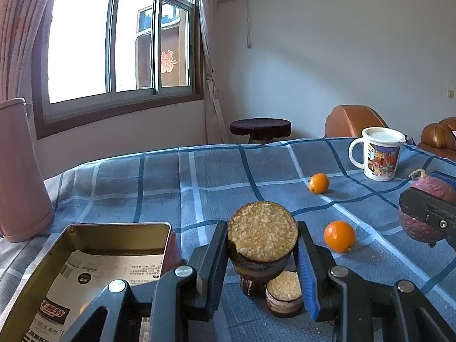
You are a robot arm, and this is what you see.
Q1. The round crumb-topped cake near (261, 228) width, in centimetres?
A1. Around 3.3 cm.

Q2. Tell me how far into the scene the printed mug sits, measured from the camera. [centimetres]
A2. Around 39.7 cm.

Q3. whats closer to the camera the round crumb-topped cake near (261, 228) or the smaller orange near (339, 233)
A3. The round crumb-topped cake.

Q4. Work out how far the smaller orange near (339, 233) is from the printed mug near (382, 143). [centimetres]
A4. Around 25.1 cm.

